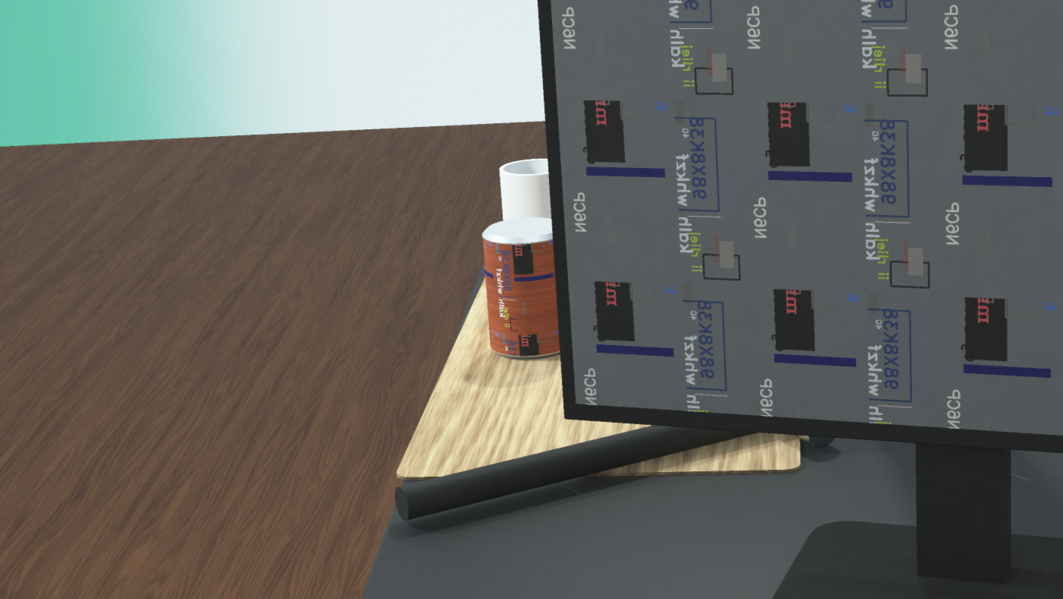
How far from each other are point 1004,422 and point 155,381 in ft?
10.41

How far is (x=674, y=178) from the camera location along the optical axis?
129.7 cm

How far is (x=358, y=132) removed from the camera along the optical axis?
645.2cm

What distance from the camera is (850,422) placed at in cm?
130.4

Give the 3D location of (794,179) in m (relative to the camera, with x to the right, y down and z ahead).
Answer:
(0.160, -0.073, 1.269)

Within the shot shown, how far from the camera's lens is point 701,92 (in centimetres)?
127.4

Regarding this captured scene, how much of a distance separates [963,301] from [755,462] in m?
0.33

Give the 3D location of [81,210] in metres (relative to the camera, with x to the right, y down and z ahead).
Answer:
(-1.229, -0.244, 5.719)

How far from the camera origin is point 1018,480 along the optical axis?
1.49m

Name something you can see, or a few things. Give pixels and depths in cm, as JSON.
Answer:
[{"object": "can", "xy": [521, 288], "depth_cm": 179.2}]

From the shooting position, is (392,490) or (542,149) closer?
(392,490)

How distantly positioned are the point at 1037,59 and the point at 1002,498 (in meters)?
0.28

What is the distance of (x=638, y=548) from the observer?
1423 mm

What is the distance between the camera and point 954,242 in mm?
1246

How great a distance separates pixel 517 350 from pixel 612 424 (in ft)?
0.61

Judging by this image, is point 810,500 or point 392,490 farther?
point 392,490

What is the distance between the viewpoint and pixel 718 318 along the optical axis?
1.31m
